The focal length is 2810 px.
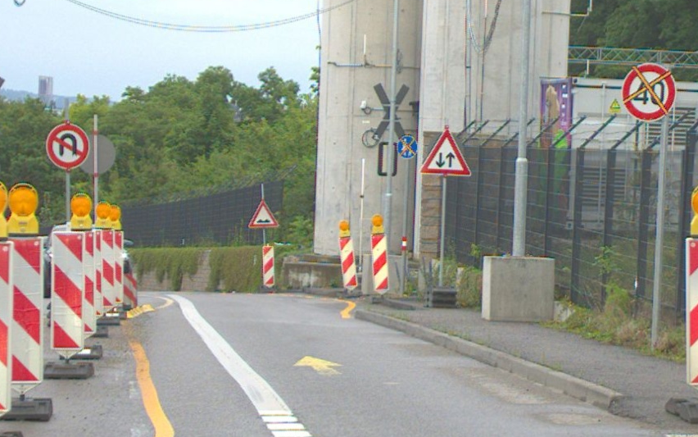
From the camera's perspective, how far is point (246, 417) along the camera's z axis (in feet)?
64.6

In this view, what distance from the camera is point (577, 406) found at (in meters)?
20.7

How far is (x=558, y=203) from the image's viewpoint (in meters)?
40.6

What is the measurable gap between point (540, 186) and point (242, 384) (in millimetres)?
19703

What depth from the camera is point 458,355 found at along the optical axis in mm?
27629

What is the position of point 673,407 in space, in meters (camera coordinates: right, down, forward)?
(2.30, 1.33, 19.84)

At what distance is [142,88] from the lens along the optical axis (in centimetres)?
3723

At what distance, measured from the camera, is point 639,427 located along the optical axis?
1911 cm

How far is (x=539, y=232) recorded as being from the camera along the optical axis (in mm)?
37463

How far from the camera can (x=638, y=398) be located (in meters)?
21.1

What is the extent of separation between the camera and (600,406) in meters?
20.1

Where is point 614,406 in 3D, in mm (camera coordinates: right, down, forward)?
(1959, 1377, 20670)

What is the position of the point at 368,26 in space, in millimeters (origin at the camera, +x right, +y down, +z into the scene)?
(526, -5131, 75845)
